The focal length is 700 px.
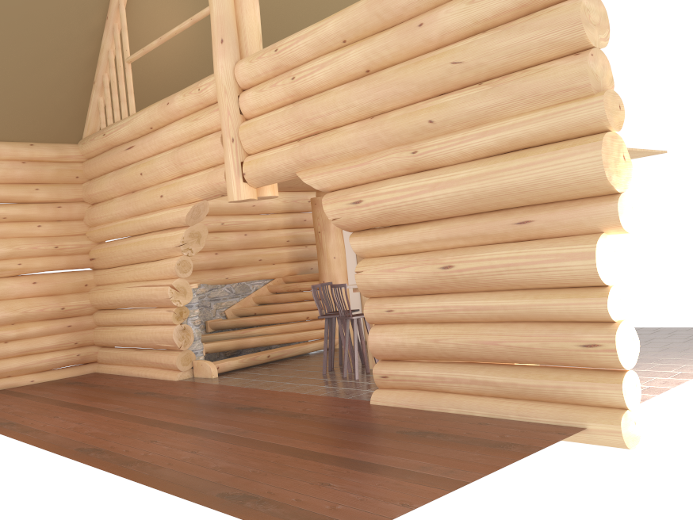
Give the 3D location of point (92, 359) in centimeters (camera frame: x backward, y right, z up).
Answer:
(-1340, -486, -190)

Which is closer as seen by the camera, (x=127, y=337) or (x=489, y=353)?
(x=489, y=353)

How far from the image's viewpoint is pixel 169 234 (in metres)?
11.3

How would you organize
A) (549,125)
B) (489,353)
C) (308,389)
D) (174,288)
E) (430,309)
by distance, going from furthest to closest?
(174,288) > (308,389) > (430,309) > (489,353) > (549,125)

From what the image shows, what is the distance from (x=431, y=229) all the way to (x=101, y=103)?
832 cm

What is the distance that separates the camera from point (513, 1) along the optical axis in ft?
20.9

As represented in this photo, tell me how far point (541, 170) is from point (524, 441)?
2.31 metres

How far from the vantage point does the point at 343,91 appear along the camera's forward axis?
7.96 meters

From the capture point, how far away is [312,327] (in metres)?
13.3

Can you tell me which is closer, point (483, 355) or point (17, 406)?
point (483, 355)

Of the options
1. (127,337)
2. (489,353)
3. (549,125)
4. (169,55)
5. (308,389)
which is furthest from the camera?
(169,55)

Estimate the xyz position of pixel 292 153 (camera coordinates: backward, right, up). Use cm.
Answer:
(-868, -66, 132)

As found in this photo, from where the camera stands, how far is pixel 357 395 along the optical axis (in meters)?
8.46

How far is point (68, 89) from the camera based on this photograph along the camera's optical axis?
502 inches

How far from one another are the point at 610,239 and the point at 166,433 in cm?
482

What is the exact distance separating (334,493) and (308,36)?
5520 mm

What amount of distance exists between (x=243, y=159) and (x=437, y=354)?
4053mm

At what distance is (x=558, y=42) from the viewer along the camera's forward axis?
604cm

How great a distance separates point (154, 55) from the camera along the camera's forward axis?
13360 millimetres

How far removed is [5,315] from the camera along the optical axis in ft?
40.5

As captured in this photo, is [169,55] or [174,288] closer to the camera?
[174,288]

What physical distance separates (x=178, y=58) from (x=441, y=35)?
8.09m

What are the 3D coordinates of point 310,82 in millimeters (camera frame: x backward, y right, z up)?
(-8480, -435, 2147)
